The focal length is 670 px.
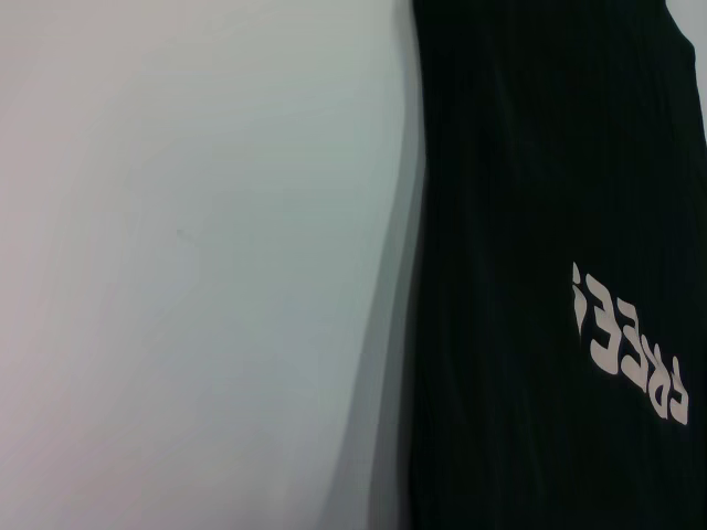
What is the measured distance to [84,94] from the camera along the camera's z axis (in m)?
0.160

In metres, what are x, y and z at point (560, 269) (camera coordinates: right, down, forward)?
(0.109, 0.000, 0.343)

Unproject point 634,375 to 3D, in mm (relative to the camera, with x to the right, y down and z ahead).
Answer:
(165, 61, 388)

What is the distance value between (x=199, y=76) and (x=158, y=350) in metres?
0.080

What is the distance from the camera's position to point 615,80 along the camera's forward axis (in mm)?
502

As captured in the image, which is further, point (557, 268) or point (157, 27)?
point (557, 268)

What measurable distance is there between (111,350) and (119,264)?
0.80 inches

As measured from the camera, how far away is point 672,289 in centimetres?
48.8

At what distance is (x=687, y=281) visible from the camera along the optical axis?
1.718 ft

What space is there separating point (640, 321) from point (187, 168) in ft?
1.101

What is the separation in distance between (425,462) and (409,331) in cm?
4.4

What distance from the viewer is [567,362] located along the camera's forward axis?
324 millimetres

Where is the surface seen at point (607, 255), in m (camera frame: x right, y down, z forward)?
(0.156, -0.009, 0.405)

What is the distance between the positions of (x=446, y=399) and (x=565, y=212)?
178 mm

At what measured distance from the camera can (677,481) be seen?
0.402 m

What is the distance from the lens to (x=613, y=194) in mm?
441

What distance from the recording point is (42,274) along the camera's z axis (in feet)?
0.465

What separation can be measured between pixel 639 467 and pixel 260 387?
0.266 meters

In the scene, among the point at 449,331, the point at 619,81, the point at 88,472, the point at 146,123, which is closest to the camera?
the point at 88,472

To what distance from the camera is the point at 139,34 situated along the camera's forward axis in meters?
0.178

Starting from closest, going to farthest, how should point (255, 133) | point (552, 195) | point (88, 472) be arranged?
point (88, 472) < point (255, 133) < point (552, 195)

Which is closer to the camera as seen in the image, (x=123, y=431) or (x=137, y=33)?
(x=123, y=431)

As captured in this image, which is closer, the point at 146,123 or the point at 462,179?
the point at 146,123
